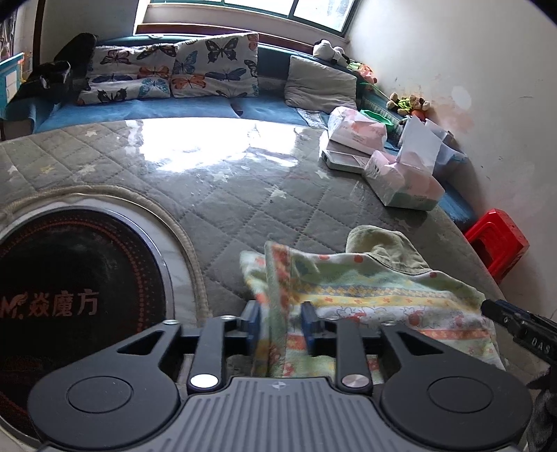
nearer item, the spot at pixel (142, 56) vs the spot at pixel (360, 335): spot at pixel (360, 335)
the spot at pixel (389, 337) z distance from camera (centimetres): 8.2
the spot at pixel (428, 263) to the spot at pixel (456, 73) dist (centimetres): 190.5
